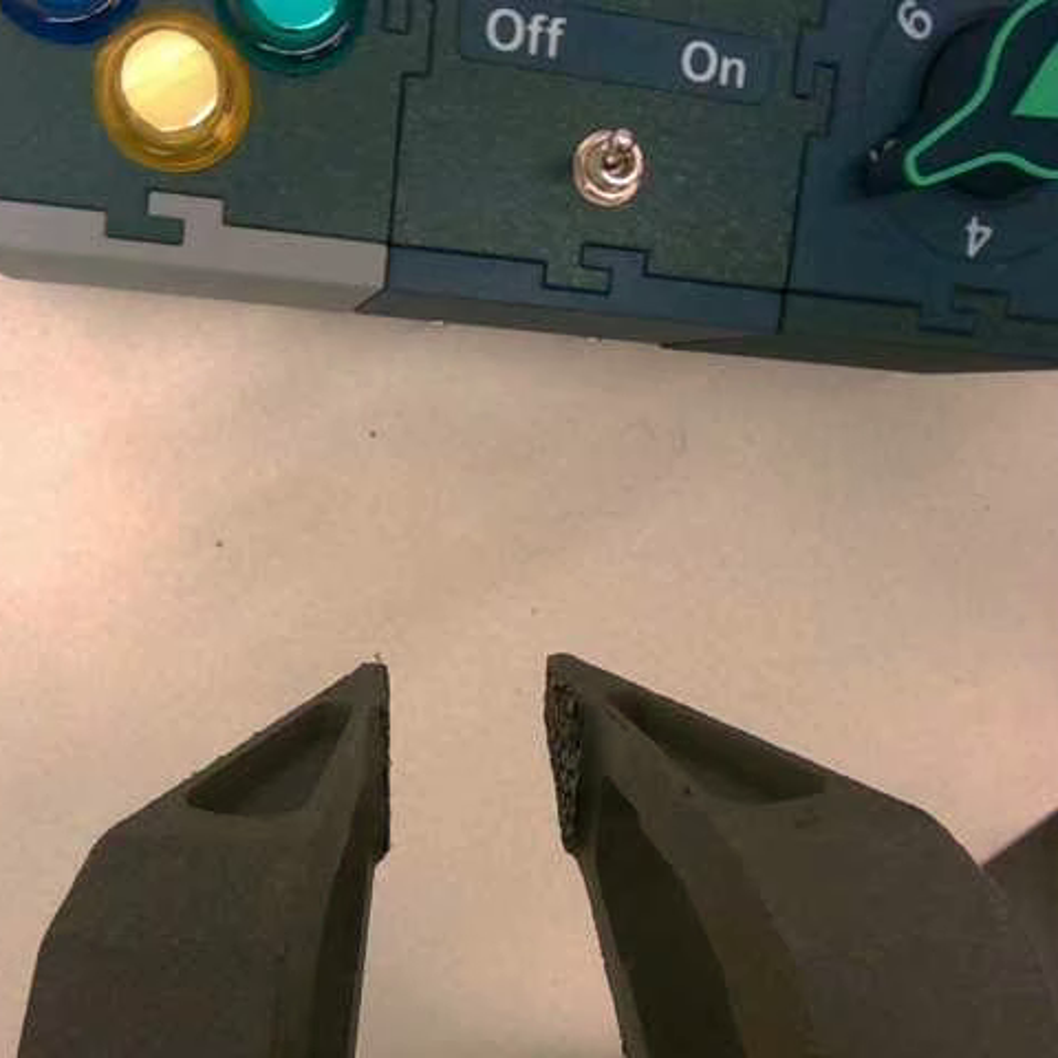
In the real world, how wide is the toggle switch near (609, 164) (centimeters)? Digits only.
1.8
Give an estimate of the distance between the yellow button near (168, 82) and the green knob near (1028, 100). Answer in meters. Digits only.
0.195
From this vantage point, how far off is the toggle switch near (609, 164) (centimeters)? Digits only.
22.5
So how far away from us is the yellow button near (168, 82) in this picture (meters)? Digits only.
0.200
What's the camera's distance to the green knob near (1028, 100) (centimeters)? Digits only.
21.9
